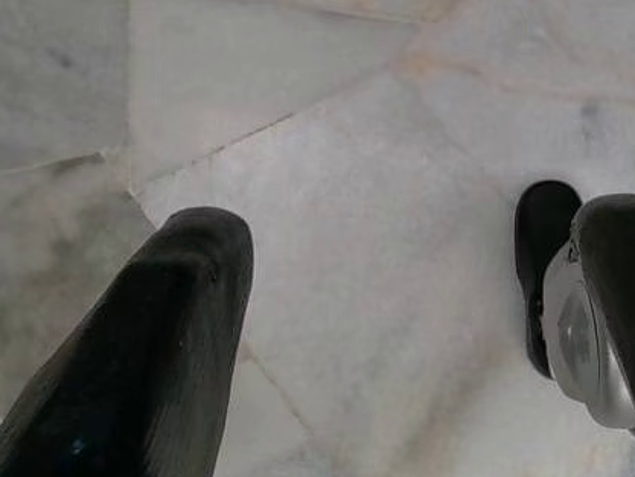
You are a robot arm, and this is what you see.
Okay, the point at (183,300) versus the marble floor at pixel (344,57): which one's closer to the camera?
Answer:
the point at (183,300)
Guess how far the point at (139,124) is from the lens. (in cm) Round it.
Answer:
71 centimeters
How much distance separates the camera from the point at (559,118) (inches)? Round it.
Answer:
24 inches
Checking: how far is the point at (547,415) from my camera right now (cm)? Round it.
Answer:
62 centimeters
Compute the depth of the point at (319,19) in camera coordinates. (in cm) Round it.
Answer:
65 centimeters
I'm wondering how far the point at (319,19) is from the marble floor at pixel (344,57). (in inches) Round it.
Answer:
2 inches
